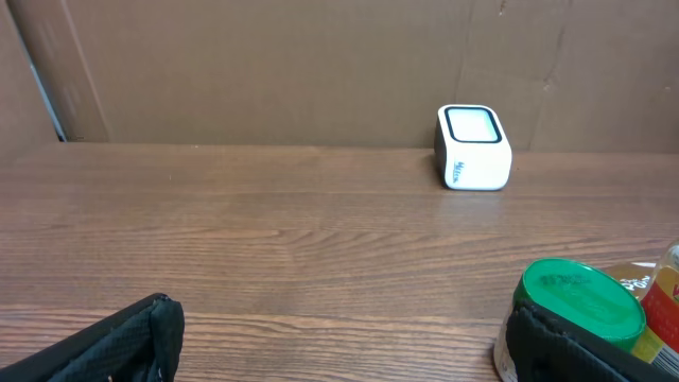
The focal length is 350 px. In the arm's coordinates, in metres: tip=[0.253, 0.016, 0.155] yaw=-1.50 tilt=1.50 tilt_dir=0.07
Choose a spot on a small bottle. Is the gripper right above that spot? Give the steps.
Small bottle: at (656, 348)
Where the gripper would land: below the picture
Gap right in the picture ≈ 0.193 m
Gap up in the picture ≈ 0.066 m
Picture right, in the arm's axes = (cos(yaw), sin(yaw)) = (cos(-1.50), sin(-1.50)) = (0.071, -0.997)
Picture up, in the arm's axes = (-sin(yaw), cos(yaw)) = (0.997, 0.071)
Move = gap right * picture right + gap up * picture up = 0.193 * (0.071, -0.997) + 0.066 * (0.997, 0.071) = (0.080, -0.188) m
Goal = tip + move = (0.253, 0.016) + (0.080, -0.188) = (0.333, -0.172) m
Length of the move = sqrt(0.080^2 + (-0.188)^2) = 0.204 m
Lined up (within 0.02 m)? 0.204 >= 0.02, so no
